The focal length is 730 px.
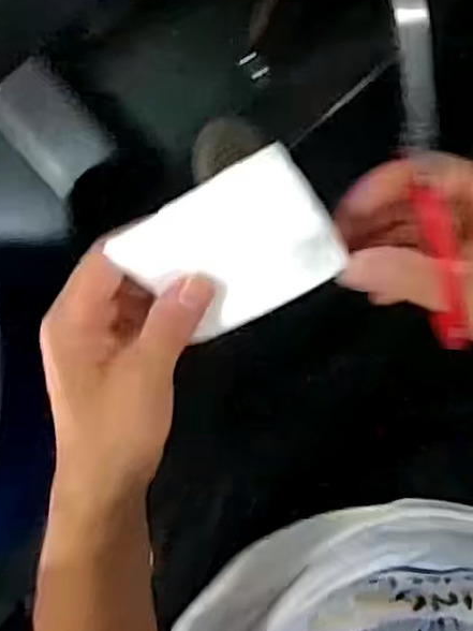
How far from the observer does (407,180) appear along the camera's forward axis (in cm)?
36.9

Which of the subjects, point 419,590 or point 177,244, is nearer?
point 177,244

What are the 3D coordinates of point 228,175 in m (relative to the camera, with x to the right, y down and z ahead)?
(-0.004, -0.070, 0.359)

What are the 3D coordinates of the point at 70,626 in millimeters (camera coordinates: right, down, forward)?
(-87, 161, 398)

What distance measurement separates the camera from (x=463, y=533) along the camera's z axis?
1.677 feet

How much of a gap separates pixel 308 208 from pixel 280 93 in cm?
100.8

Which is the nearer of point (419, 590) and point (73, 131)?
point (419, 590)

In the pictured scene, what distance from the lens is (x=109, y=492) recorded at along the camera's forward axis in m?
0.379

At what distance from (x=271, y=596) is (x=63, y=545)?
0.198 metres

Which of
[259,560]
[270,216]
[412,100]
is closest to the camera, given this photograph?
[412,100]

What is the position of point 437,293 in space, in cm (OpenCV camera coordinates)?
(9.6, -1.1, 35.1)

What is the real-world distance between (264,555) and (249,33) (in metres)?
0.978

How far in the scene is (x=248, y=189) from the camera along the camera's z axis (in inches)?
14.14

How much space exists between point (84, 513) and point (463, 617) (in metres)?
0.196

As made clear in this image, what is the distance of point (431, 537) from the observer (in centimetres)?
51.0

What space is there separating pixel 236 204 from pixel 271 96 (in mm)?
1009

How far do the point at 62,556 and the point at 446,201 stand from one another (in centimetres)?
26.7

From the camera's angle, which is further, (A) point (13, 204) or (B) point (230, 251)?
(A) point (13, 204)

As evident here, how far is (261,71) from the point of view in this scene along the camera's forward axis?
128.8cm

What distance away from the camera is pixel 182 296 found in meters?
0.379

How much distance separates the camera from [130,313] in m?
0.401

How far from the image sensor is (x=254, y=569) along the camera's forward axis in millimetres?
557

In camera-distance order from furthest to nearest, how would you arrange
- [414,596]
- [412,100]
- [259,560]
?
1. [259,560]
2. [414,596]
3. [412,100]
